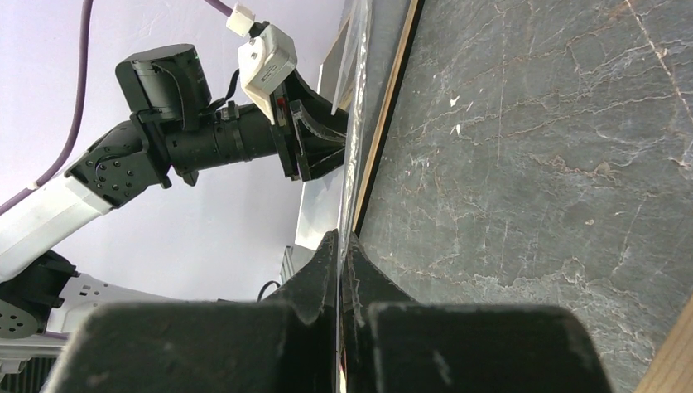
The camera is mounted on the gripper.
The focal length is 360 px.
Input: Checking: how far is the spot at (526, 223) from my camera right now? No need to be exact. Say it as you would aloud.
Output: Seven inches.
Input: Say whether the spot at (42, 251) sits closer to the lens than the spot at (506, 254) does. (yes/no)
Output: No.
Input: Could you check which is nearer to the camera, the spot at (437, 160) or the spot at (379, 248)?
Output: The spot at (437, 160).
Input: What's the camera depth reading for the spot at (367, 128)? No need to be exact. Say it as you would aloud.
Output: Sixteen inches.
